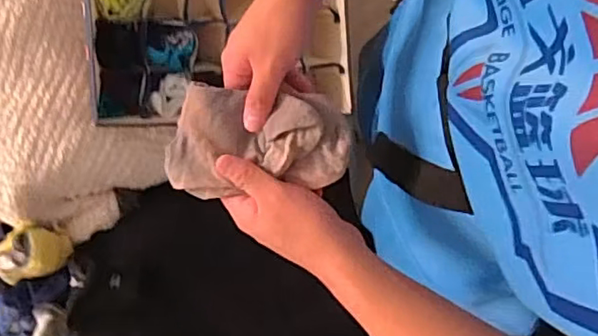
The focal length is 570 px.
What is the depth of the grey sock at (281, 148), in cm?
46.2
